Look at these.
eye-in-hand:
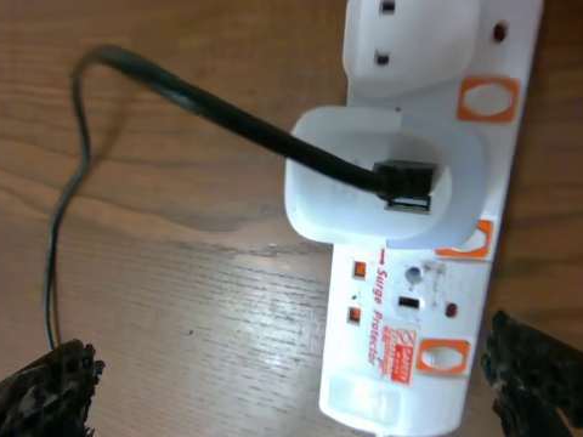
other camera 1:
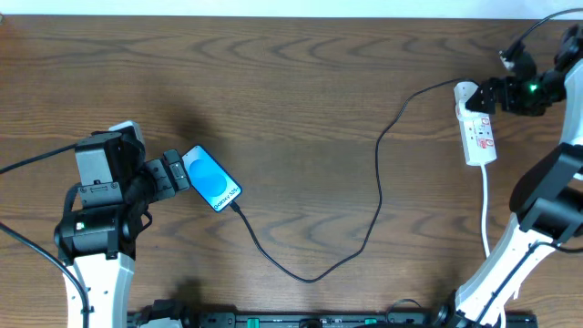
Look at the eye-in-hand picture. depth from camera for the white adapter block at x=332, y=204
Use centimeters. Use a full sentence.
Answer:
Along the camera's viewing axis, the white adapter block at x=332, y=204 is 14.0 cm out.
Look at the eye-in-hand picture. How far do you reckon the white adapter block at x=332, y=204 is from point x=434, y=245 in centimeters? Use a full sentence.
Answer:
In the real scene, the white adapter block at x=332, y=204 and point x=434, y=245 are separated by 3.8 cm, point to point.
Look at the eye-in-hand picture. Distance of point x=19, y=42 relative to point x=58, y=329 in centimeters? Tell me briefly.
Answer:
The distance from point x=58, y=329 to point x=19, y=42 is 20.1 cm.
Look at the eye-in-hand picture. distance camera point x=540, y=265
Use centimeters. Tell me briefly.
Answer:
Point x=540, y=265 has a depth from the camera of 17.9 cm.
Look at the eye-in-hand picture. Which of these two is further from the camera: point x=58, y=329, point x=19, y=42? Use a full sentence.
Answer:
Of point x=58, y=329 and point x=19, y=42, the more distant from the viewpoint is point x=58, y=329.
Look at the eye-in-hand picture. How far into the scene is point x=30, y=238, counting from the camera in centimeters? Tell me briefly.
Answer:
The camera depth at point x=30, y=238 is 27.5 cm.
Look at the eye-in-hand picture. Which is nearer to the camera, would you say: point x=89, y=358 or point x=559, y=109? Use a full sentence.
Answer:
The nearer to the camera, of point x=89, y=358 and point x=559, y=109, is point x=89, y=358.
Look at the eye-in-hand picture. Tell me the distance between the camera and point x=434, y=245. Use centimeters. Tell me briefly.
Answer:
The depth of point x=434, y=245 is 13.9 cm.
